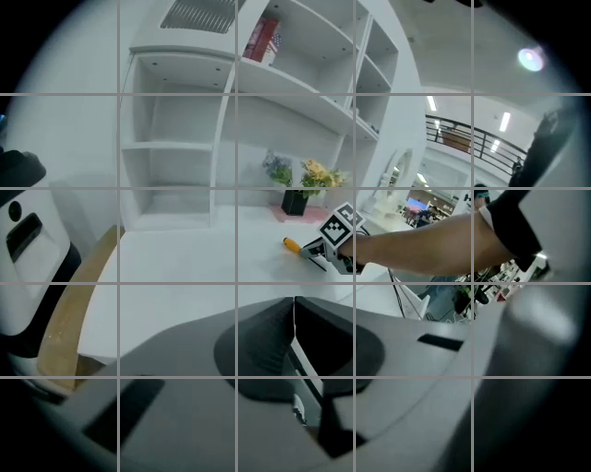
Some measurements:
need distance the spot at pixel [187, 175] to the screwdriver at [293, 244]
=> About 53.4 cm
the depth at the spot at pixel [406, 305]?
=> About 49.0 cm
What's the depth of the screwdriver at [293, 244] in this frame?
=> About 44.8 cm
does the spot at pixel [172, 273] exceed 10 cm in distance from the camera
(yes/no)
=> Yes
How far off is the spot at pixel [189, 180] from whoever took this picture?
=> About 49.9 cm
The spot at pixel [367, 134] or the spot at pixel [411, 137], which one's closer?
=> The spot at pixel [367, 134]
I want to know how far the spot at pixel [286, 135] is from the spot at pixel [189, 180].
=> About 49.8 cm
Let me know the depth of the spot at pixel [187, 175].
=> About 48.6 cm
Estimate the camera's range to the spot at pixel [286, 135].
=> About 60.9 cm
